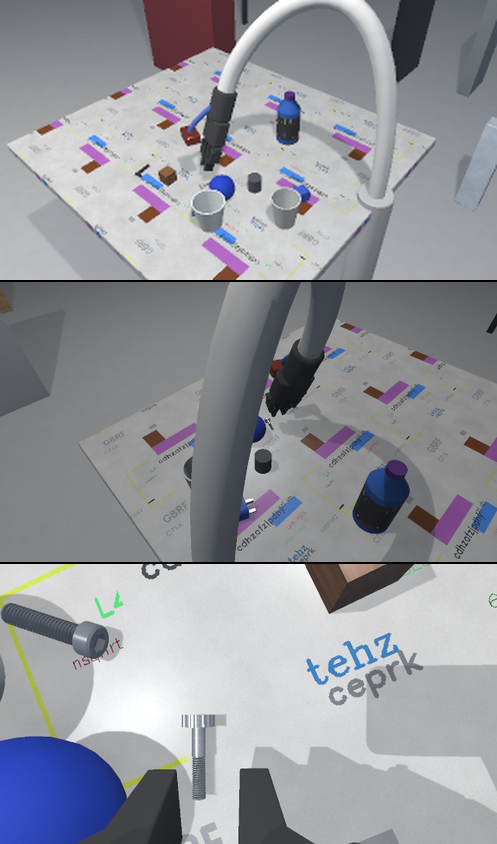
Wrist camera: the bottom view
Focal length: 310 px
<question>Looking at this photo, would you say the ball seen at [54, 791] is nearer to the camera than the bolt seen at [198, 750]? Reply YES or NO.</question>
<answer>YES.</answer>
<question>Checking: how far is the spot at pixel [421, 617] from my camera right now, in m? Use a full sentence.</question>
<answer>The distance between the lens and the spot at pixel [421, 617] is 0.135m.</answer>
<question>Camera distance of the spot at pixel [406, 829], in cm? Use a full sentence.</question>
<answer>From where the picture was taken, the spot at pixel [406, 829] is about 13.2cm away.</answer>
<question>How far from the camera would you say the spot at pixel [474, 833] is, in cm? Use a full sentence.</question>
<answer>From the lens, the spot at pixel [474, 833] is about 13.0cm away.</answer>
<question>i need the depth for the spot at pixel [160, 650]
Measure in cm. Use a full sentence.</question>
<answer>The camera sees the spot at pixel [160, 650] at a depth of 14.3cm.</answer>
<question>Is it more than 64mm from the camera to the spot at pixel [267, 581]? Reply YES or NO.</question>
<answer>YES.</answer>
